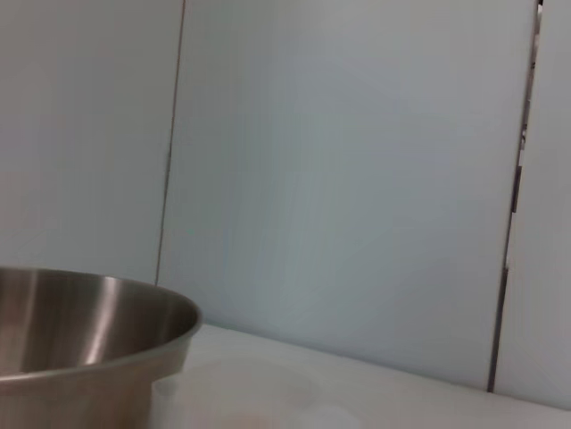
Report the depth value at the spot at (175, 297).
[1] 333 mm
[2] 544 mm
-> [1] 333 mm
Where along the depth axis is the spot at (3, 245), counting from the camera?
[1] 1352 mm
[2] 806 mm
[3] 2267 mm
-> [2] 806 mm
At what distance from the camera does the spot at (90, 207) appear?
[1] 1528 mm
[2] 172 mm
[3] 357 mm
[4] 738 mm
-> [4] 738 mm
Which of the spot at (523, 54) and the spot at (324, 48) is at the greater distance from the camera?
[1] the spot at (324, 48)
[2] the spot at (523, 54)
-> [1] the spot at (324, 48)
